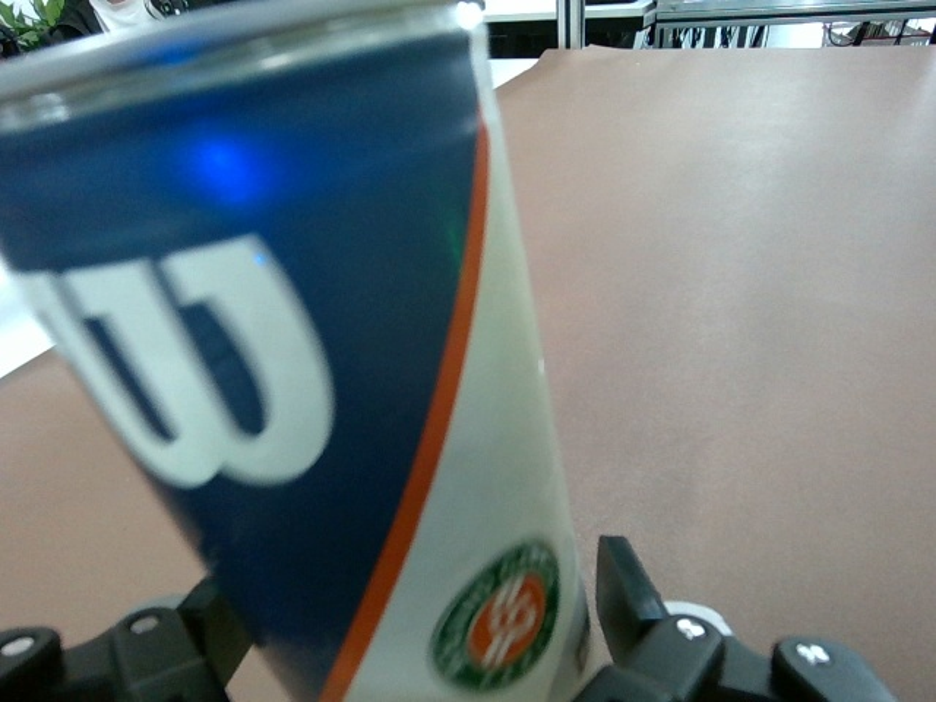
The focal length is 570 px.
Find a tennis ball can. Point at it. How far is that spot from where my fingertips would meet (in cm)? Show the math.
Where the fingertips would meet: at (437, 571), depth ~ 16.4 cm
Tennis ball can: at (315, 380), depth ~ 8.2 cm
Ahead = object depth - fingertip depth = 8.2 - 16.4 = -8.2 cm
Right of the fingertips ~ -1.2 cm
Down from the fingertips ~ -5.9 cm
Total distance = sqrt(ahead**2 + right**2 + down**2) = sqrt((-8.2)**2 + (-1.2)**2 + (-5.9)**2) = 10.2 cm
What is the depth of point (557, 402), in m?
0.324
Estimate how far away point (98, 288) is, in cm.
7.4
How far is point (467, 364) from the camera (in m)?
0.090
